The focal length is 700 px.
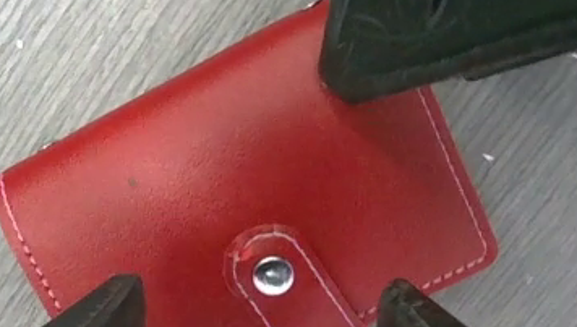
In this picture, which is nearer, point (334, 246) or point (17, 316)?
point (334, 246)

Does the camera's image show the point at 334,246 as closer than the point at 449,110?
Yes

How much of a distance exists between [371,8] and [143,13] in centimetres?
6.6

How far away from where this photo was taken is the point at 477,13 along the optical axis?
0.389ft

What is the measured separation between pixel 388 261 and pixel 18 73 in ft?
0.338

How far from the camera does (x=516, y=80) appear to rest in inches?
7.34

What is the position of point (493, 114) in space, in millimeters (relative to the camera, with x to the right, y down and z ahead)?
(54, -13, 187)

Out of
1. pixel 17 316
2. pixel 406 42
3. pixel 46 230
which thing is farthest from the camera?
pixel 17 316

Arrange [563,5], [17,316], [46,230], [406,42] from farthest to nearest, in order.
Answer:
[17,316] > [46,230] > [406,42] > [563,5]

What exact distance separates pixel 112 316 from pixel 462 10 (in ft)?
0.260

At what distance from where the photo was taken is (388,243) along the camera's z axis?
165 millimetres

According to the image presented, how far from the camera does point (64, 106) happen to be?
17.9cm

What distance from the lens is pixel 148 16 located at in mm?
177

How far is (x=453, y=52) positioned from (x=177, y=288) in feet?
0.271

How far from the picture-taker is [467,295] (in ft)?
0.634

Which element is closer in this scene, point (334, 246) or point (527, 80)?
point (334, 246)

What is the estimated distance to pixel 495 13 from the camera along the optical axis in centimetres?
11.5

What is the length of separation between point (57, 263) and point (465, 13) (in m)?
0.104

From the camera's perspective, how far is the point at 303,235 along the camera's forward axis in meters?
0.163

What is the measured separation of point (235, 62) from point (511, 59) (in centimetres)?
7.1

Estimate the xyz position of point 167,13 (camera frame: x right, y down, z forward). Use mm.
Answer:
(-30, -37, 178)

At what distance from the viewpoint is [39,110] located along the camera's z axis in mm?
178

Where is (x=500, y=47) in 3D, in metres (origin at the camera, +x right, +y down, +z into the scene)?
(0.033, -0.018, 0.112)
